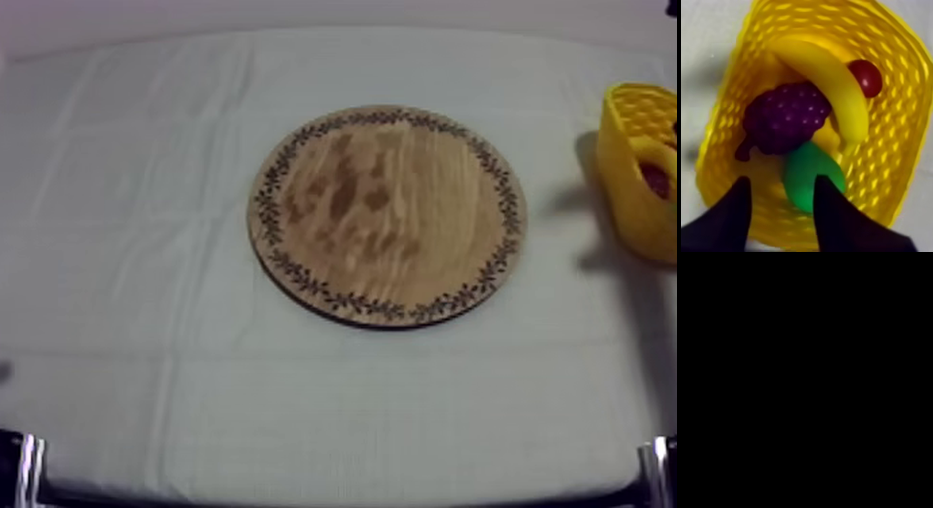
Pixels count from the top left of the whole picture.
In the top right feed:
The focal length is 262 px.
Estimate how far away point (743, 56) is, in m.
0.211
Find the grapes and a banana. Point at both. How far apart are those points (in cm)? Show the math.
Grapes: pixel (785, 117), depth ≈ 24.1 cm
Banana: pixel (832, 84), depth ≈ 24.5 cm
Offset in the image plane ≈ 5.5 cm
Depth offset = 24.5 - 24.1 = 0.4 cm
Total distance = √(offset in the image plane² + depth offset²) = √(5.5² + 0.4²) = 5.5 cm
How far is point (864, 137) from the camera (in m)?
0.264
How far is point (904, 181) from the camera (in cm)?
21.9
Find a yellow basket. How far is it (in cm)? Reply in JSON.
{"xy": [912, 120], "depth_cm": 23.4}
